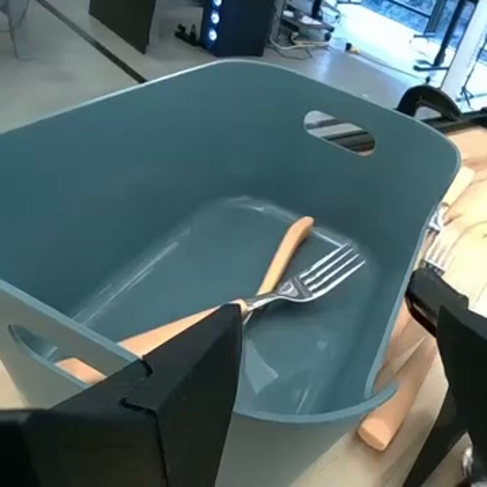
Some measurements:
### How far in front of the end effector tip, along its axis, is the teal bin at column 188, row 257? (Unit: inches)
7.6 in

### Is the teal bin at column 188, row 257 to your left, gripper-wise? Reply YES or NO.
YES

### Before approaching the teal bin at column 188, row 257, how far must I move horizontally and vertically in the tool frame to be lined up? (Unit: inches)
3.6 in to the left / 2.3 in down

